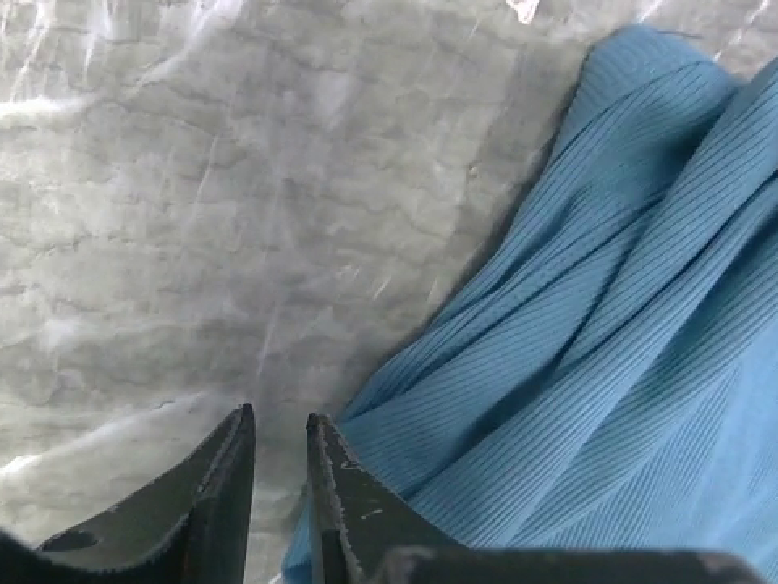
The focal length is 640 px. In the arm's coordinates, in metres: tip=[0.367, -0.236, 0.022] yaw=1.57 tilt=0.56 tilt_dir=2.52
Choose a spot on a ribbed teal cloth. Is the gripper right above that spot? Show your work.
Ribbed teal cloth: pixel (615, 390)
Going straight down, the gripper lands at: (268, 406)
Offset right in the image ≈ 0.077 m
Offset up in the image ≈ 0.007 m
Image right, in the arm's axes = (cos(yaw), sin(yaw)) = (cos(1.57), sin(1.57)) = (0.001, 1.000)
Image up, in the arm's axes = (-sin(yaw), cos(yaw)) = (-1.000, 0.001)
Move = offset right × image right + offset up × image up = 0.077 × (0.001, 1.000) + 0.007 × (-1.000, 0.001) = (-0.007, 0.077) m
Target = tip + move = (0.367, -0.236) + (-0.007, 0.077) = (0.360, -0.159) m
Distance to move = √((-0.007)² + 0.077²) = 0.077 m
Lined up (within 0.02 m)? 0.077 ≥ 0.02, so no
